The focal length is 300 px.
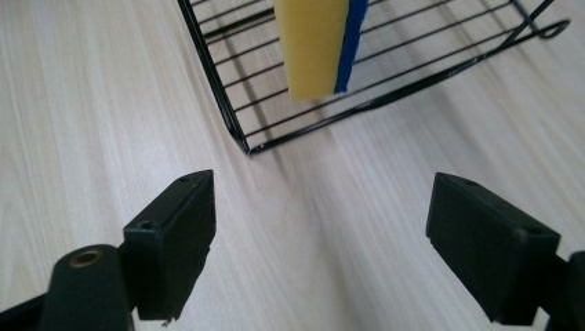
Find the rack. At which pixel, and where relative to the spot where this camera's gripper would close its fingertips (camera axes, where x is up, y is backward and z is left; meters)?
(228,109), offset (0.038, -0.059, 0.045)

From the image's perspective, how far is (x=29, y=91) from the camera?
23.1 cm

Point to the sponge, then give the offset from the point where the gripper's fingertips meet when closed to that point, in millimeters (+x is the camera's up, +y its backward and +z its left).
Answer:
(311, 44), offset (58, -16, 1)

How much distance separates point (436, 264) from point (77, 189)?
0.789 feet

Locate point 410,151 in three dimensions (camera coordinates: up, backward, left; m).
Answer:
(0.009, -0.201, -0.079)

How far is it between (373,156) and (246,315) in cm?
12.7

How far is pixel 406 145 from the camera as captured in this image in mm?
202

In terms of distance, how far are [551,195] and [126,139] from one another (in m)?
0.287

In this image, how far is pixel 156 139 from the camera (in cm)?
21.3

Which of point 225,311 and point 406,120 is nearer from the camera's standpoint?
point 225,311

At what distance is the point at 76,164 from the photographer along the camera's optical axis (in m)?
0.211

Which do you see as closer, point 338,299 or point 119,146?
point 338,299

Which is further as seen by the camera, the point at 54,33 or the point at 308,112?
the point at 54,33

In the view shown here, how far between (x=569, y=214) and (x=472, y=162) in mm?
63

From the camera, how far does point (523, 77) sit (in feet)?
0.696

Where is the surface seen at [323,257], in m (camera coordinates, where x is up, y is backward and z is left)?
(-0.057, -0.184, -0.019)

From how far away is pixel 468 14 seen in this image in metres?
0.229

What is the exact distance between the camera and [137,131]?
0.708ft

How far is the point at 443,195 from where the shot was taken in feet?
0.301
